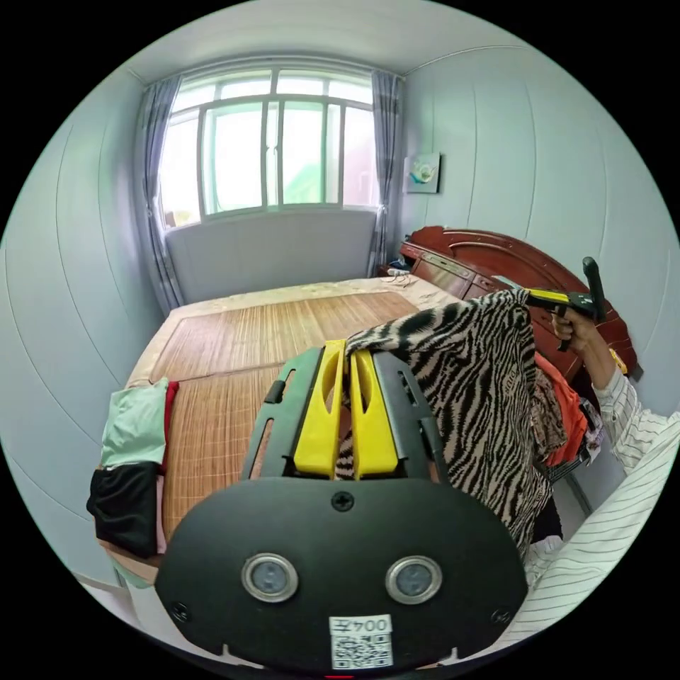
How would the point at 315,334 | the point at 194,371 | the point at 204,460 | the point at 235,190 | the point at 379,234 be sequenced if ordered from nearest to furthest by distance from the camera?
1. the point at 204,460
2. the point at 194,371
3. the point at 315,334
4. the point at 235,190
5. the point at 379,234

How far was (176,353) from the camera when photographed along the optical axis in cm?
89.5

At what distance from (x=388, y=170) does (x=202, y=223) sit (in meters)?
2.266

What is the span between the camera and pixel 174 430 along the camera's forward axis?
55.5cm

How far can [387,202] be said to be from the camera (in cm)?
214.0

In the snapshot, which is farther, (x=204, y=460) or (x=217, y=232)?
(x=217, y=232)

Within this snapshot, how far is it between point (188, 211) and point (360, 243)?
6.976 feet

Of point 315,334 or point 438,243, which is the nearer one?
point 315,334

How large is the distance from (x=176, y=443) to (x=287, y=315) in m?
0.963

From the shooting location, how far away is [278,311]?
1.318m

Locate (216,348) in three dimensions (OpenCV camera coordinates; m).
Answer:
(-0.686, 0.012, 0.953)

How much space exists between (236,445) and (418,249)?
7.417 feet

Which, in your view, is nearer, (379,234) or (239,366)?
(239,366)

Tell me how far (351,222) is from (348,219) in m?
0.045

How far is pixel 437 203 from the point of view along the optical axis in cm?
168.4

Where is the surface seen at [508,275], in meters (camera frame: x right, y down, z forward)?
(1.276, -0.547, 1.178)

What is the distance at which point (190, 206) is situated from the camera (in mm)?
1488

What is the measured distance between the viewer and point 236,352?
0.946 m

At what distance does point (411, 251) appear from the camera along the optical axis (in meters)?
2.038

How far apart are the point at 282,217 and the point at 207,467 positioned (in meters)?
2.301

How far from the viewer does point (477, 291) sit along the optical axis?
1347 millimetres

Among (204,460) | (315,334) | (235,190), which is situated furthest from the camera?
(235,190)

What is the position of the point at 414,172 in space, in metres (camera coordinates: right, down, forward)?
(0.843, -2.083, 1.760)
